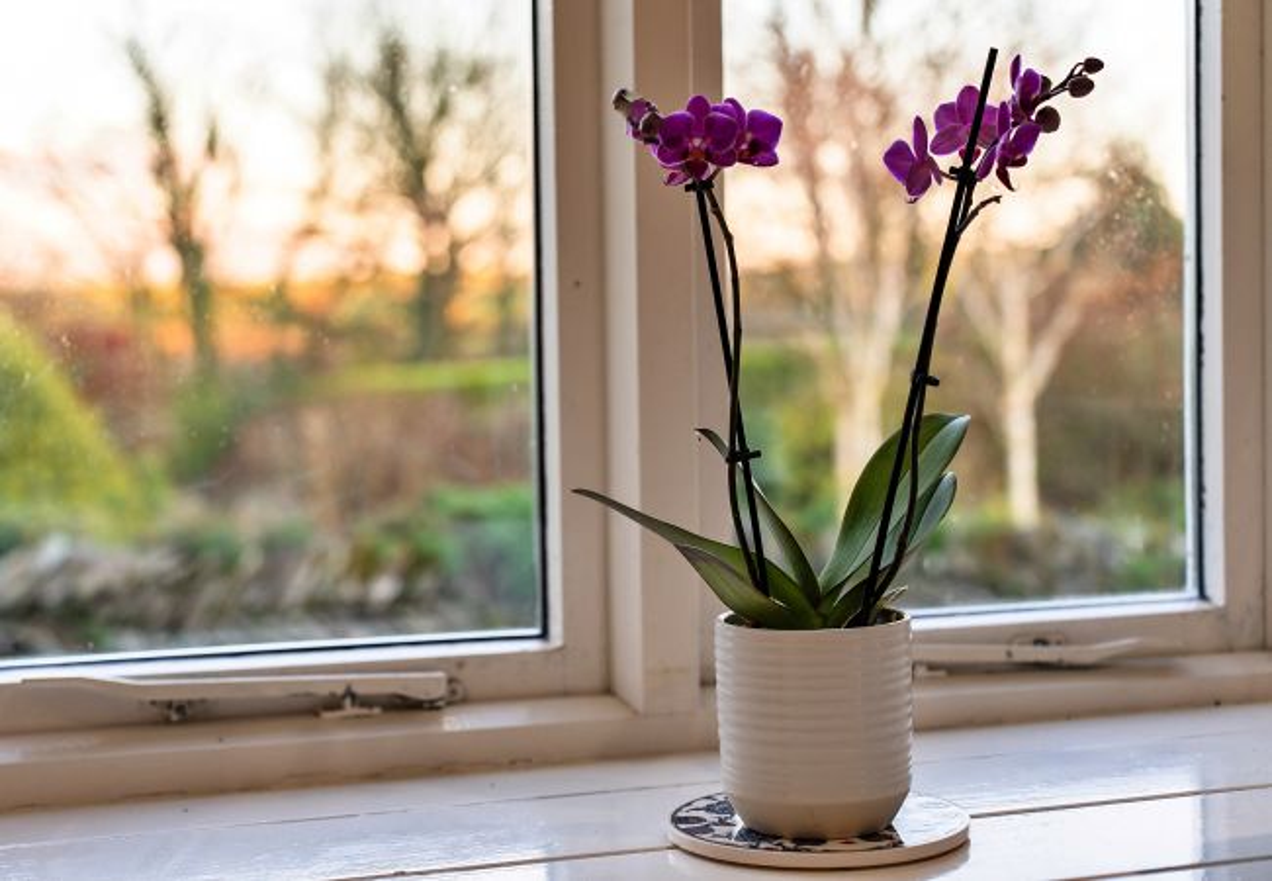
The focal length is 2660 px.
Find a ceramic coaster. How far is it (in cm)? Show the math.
Location: (813, 852)
Endpoints: (672, 836), (965, 836)
Span in the image = 965 - 672 = 293 px
Physical span ≈ 16.2 cm
Depth = focal length * physical span / span in the image = 2660 * 16.2 / 293 = 147.1 cm
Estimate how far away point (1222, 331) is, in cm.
187.2
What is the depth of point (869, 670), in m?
1.440
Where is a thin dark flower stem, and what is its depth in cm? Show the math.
Location: (924, 374)
Endpoints: (869, 621), (991, 49)
Span in the image = sqrt((991 - 869)^2 + (621 - 49)^2) = 585 px
Physical span ≈ 32.1 cm
Depth = focal length * physical span / span in the image = 2660 * 32.1 / 585 = 146.0 cm
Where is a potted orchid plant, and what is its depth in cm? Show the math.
Location: (905, 490)
Endpoints: (793, 831), (993, 49)
Span in the image = sqrt((993 - 793)^2 + (831 - 49)^2) = 807 px
Physical span ≈ 43.9 cm
Depth = focal length * physical span / span in the image = 2660 * 43.9 / 807 = 144.7 cm
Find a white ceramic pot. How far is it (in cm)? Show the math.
Location: (815, 727)
Endpoints: (799, 631), (834, 836)
Span in the image = sqrt((834 - 799)^2 + (836 - 631)^2) = 208 px
Physical span ≈ 11.3 cm
Depth = focal length * physical span / span in the image = 2660 * 11.3 / 208 = 144.5 cm
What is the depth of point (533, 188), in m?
1.768
